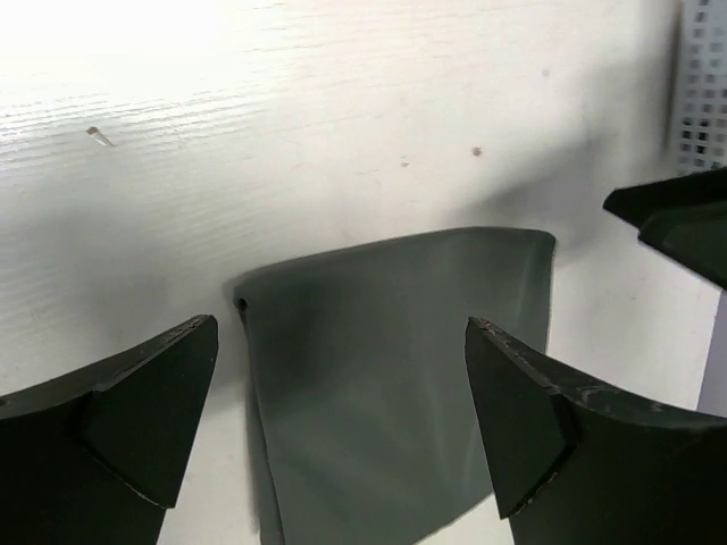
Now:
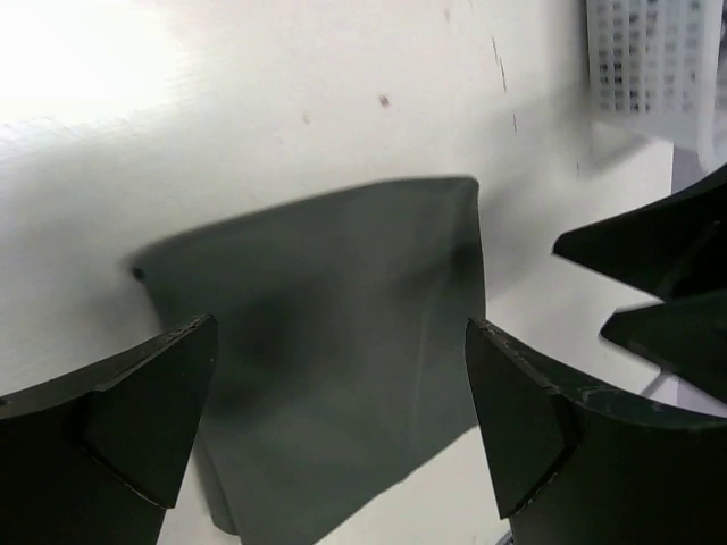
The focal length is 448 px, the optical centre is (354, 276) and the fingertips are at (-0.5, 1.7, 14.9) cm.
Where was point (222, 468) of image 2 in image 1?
[278, 490]
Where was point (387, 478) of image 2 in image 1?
[436, 519]
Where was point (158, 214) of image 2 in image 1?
[258, 244]
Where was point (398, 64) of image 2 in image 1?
[494, 118]
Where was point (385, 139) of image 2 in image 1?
[474, 188]
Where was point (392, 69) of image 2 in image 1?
[489, 123]
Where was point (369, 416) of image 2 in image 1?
[421, 449]
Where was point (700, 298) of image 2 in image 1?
out of view
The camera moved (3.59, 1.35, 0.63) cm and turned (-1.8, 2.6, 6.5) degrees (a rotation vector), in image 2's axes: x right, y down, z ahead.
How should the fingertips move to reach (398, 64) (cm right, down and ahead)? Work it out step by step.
In image 1: (494, 118)
Lens distortion: small
With the camera's turn undone = (494, 118) rotated by (1.8, -2.6, -6.5) degrees = (454, 90)
Disparity in x = 454 - 398 = 56 px
Pixels from centre = 454 - 354 = 100 px
Depth = (focal length * move right - pixels from centre * move ahead) / disparity = (448 * 3.59 - 100 * 0.63) / 56 = (1608.32 - 63) / 56 = 1545.32 / 56 = 27.6 cm
Right of the camera: about 2.7 cm
Down from the camera: about -13.3 cm
From the fingertips = (right, down, depth) - fingertips = (2.7, -13.3, 27.6) - (-0.5, 1.7, 14.9) = (3.2, -15.0, 12.7) cm
Between the fingers? no
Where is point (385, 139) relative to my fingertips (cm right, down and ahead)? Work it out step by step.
In image 1: (474, 188)
Lens distortion: small
With the camera's turn undone = (474, 188) rotated by (1.8, -2.6, -6.5) degrees = (442, 162)
Disparity in x = 442 - 385 = 57 px
Pixels from centre = 442 - 354 = 88 px
Depth = (focal length * move right - pixels from centre * move ahead) / disparity = (448 * 3.59 - 88 * 0.63) / 57 = (1608.32 - 55.44) / 57 = 1552.88 / 57 = 27.2 cm
Right of the camera = (x - centre x) * depth / focal length = (385 - 354) * 27.2 / 448 = 1.9 cm
Down from the camera = (y - centre y) * depth / focal length = (139 - 276) * 27.2 / 448 = -8.3 cm
From the fingertips = (right, down, depth) - fingertips = (1.9, -8.3, 27.2) - (-0.5, 1.7, 14.9) = (2.4, -10.0, 12.3) cm
Between the fingers? no
